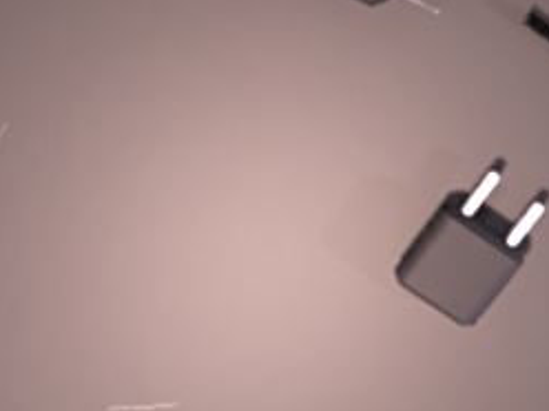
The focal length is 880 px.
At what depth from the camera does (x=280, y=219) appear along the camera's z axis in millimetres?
321

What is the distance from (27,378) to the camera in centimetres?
36.0

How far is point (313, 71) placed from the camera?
0.304m

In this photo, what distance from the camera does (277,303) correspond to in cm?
33.0

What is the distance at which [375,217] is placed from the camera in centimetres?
31.4

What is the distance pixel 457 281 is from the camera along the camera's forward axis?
29.9cm

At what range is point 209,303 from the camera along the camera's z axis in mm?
336

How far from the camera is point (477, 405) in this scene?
32.6 centimetres

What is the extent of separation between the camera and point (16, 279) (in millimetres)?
348
